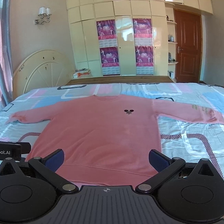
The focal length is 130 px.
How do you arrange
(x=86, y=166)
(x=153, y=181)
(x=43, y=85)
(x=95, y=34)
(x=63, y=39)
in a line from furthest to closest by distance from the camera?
(x=95, y=34), (x=63, y=39), (x=43, y=85), (x=86, y=166), (x=153, y=181)

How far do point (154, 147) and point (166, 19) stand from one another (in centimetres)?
303.9

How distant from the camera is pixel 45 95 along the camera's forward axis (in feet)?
3.005

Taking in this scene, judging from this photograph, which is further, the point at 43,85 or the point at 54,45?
the point at 54,45

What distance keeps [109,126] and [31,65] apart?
4.786 ft

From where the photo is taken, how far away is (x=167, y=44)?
93.74 inches

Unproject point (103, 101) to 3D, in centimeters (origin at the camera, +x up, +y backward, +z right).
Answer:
(6.0, -70.8, -4.7)

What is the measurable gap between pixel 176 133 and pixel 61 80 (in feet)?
6.998

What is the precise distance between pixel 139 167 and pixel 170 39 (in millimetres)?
3197

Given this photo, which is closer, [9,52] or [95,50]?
[9,52]

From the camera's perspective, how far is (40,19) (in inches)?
51.51

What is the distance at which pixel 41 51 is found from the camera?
4.900 feet

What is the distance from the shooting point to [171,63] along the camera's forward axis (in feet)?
8.899

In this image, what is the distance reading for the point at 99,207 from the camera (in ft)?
0.136

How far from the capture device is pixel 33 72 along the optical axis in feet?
4.513

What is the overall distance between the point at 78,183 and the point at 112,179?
0.097m

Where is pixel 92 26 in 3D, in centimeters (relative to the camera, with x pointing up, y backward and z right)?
(185.3, -231.8, -38.7)

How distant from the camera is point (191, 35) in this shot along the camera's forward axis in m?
2.496

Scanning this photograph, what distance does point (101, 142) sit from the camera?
0.450 meters

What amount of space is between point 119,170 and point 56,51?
7.252 ft

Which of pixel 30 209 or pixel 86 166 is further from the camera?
pixel 86 166

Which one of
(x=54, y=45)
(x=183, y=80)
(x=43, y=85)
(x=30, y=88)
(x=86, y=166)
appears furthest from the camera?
(x=183, y=80)

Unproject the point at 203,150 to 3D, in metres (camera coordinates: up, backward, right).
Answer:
(-0.132, -0.366, 0.335)
